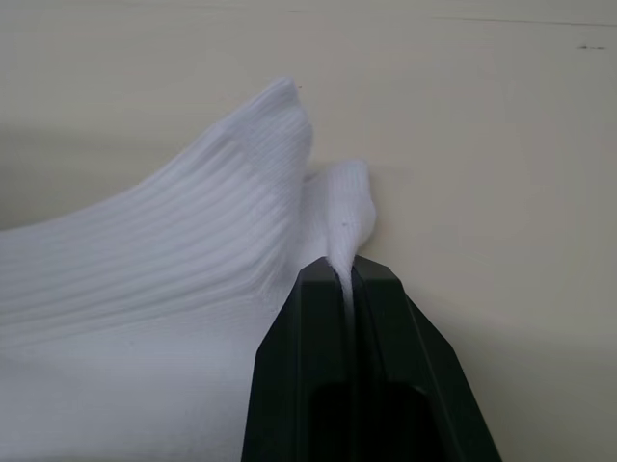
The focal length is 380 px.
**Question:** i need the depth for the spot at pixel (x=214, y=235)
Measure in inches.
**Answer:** 4.1

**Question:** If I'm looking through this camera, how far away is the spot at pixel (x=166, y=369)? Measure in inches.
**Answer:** 3.6

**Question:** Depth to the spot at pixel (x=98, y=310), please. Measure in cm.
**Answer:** 9.9

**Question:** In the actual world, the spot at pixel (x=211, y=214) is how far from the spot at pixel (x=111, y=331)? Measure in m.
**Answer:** 0.040

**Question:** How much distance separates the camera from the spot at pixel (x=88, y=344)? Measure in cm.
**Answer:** 9.6

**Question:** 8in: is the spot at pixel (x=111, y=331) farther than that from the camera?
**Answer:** Nope.

